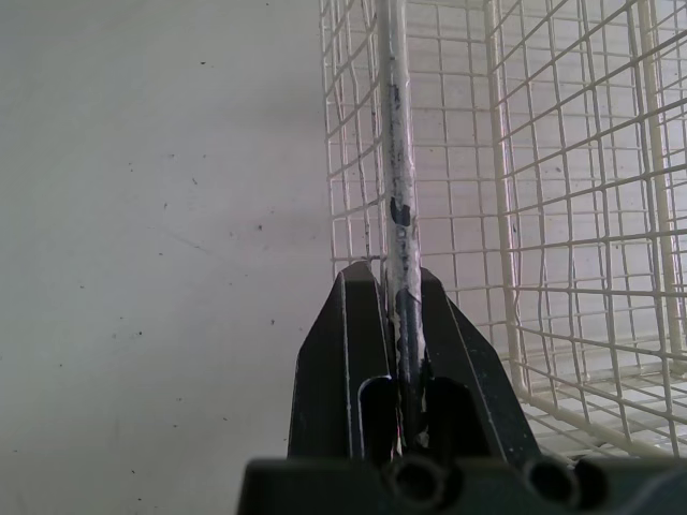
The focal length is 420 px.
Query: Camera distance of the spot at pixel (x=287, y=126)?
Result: 16.9 cm
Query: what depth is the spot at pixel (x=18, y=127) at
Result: 15.0 cm
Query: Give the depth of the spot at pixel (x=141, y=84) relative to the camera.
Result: 15.9 cm
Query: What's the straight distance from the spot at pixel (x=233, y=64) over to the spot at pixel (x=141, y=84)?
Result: 3.5 cm
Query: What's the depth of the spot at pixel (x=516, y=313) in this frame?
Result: 17.8 cm
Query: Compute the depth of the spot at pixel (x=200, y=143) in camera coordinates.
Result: 16.3 cm
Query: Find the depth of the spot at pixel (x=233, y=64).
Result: 16.6 cm
